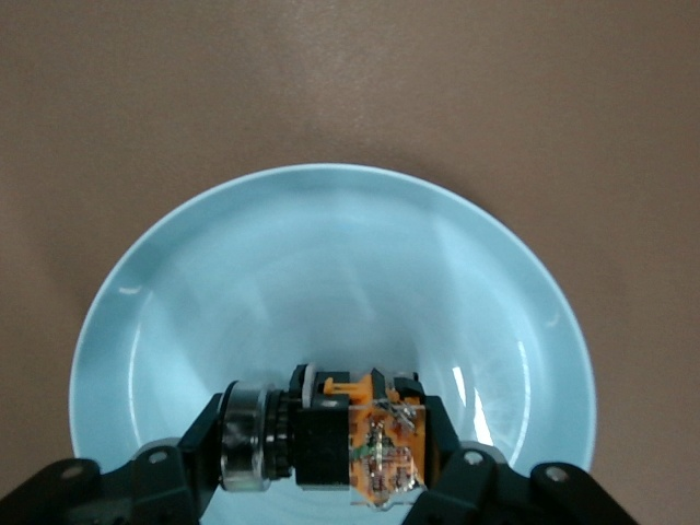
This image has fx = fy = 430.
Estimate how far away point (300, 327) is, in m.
0.161
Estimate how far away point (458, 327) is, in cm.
15.7
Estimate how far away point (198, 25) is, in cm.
14.7
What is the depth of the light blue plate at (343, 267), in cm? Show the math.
Physical size ≈ 16.4 cm
Edges: (87, 316), (574, 319)
Size in pixels = sqrt((574 - 87)^2 + (319 - 316)^2) = 487 px
Depth = focal length * physical size / size in pixels = 430 * 16.4 / 487 = 14.5 cm
